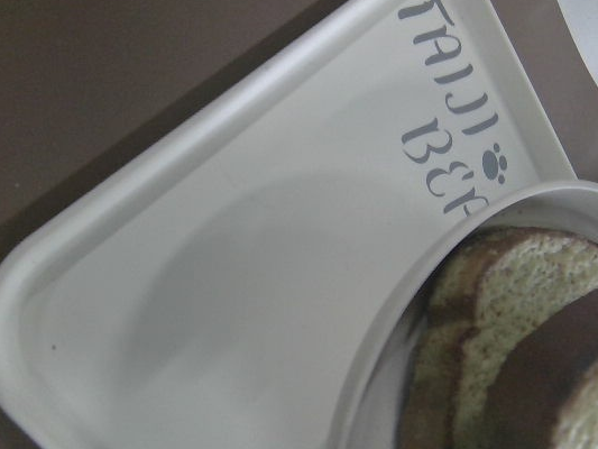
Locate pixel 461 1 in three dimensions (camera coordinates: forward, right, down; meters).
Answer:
(0.261, 0.080, -0.109)

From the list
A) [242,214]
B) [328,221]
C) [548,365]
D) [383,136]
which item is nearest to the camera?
[548,365]

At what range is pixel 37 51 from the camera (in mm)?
154

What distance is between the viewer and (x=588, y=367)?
13.1cm

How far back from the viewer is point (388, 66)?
23.4 cm

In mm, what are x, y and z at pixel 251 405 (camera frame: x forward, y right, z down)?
(181, -17, 64)

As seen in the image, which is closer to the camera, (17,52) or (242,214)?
(17,52)

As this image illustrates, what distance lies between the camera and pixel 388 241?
225 millimetres

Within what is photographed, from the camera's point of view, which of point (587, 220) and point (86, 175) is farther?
point (587, 220)

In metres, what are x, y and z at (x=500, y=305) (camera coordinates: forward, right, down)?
(0.159, 0.061, 0.025)

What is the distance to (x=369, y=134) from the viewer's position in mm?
225

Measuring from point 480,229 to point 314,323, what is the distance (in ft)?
0.23

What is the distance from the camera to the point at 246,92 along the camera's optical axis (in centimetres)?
18.5

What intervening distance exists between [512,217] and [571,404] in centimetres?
7.1

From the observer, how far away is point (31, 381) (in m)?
0.14

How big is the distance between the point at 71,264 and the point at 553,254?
149 millimetres

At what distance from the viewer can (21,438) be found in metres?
0.14

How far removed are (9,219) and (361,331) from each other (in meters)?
0.14

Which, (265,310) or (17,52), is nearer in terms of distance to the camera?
(17,52)

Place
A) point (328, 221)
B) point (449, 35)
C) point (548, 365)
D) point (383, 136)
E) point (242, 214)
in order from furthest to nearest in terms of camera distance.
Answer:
point (449, 35), point (383, 136), point (328, 221), point (242, 214), point (548, 365)

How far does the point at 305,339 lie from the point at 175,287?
56 millimetres

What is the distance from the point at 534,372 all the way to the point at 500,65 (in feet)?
0.61

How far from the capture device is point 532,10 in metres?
0.30
